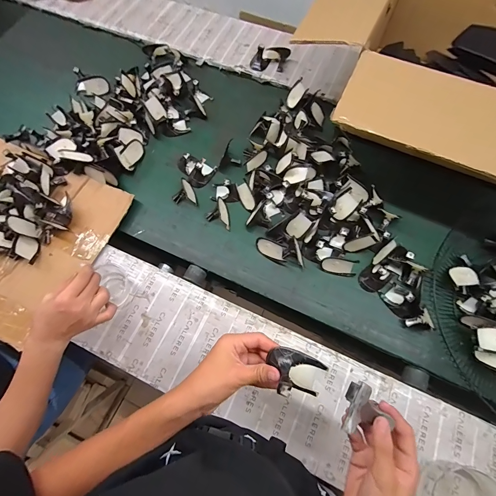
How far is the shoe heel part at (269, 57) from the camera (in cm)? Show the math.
Opposite edges: (252, 57), (288, 57)
Actual size ≈ 9.9 cm
Size in the image = 288 − 252 = 36 px
Focal length ≈ 290 px
Distance from the camera = focal length × actual size ÷ size in the image = 290 × 9.9 ÷ 36 = 79.8 cm
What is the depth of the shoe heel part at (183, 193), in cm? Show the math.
Opposite edges: (181, 178), (197, 205)
Actual size ≈ 7.1 cm
Size in the image = √((197 − 181)² + (205 − 178)²) = 31 px
Distance from the camera = focal length × actual size ÷ size in the image = 290 × 7.1 ÷ 31 = 66.4 cm
